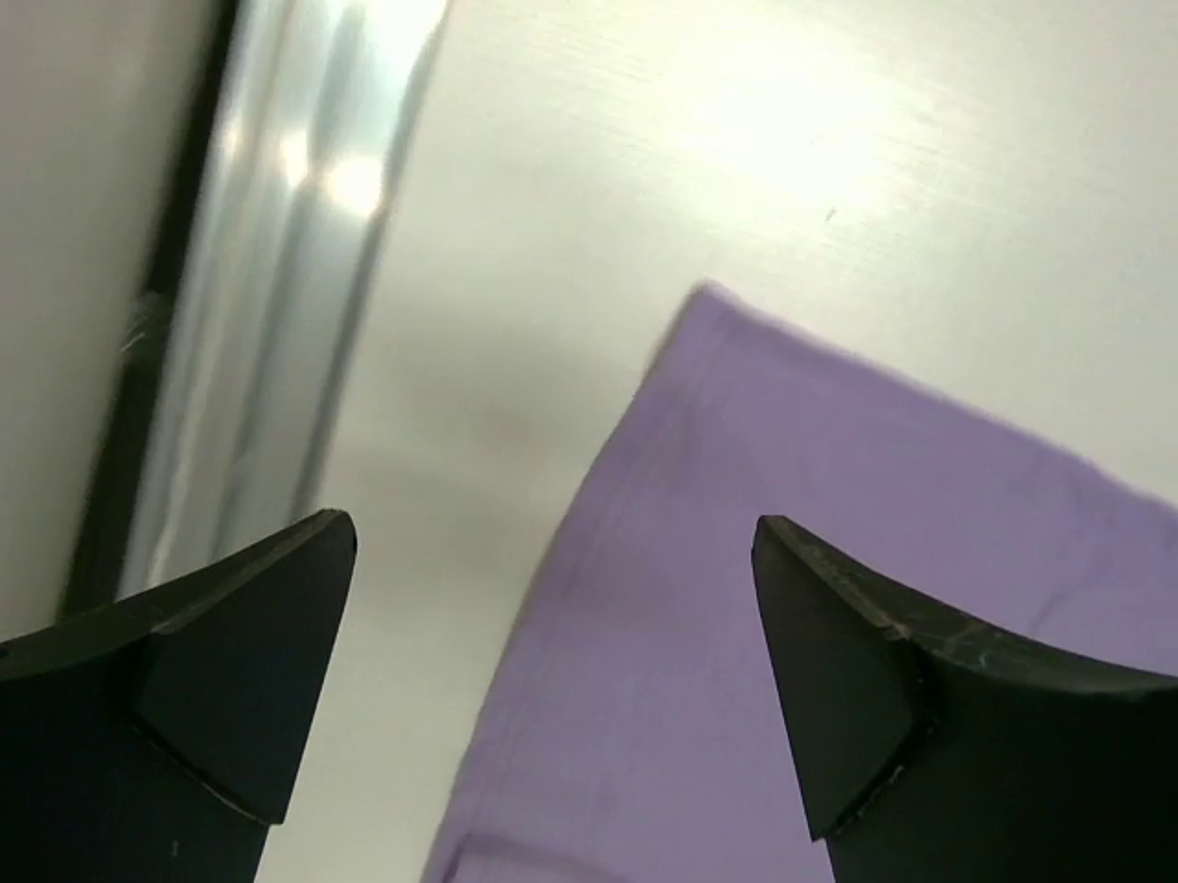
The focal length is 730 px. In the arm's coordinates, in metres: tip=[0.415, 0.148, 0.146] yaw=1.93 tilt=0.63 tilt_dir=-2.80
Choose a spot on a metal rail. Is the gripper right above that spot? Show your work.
Metal rail: pixel (295, 223)
Spot straight below the gripper: (560, 407)
Gap right in the image ≈ -0.097 m
Gap up in the image ≈ 0.068 m
Image right, in the arm's axes = (cos(yaw), sin(yaw)) = (cos(1.93), sin(1.93)) = (-0.352, 0.936)
Image up, in the arm's axes = (-sin(yaw), cos(yaw)) = (-0.936, -0.352)
Move = gap right × image right + gap up × image up = -0.097 × (-0.352, 0.936) + 0.068 × (-0.936, -0.352) = (-0.030, -0.115) m
Goal = tip + move = (0.415, 0.148) + (-0.030, -0.115) = (0.385, 0.033) m
Length of the move = √((-0.030)² + (-0.115)²) = 0.119 m
Lined up (within 0.02 m)? 0.119 ≥ 0.02, so no
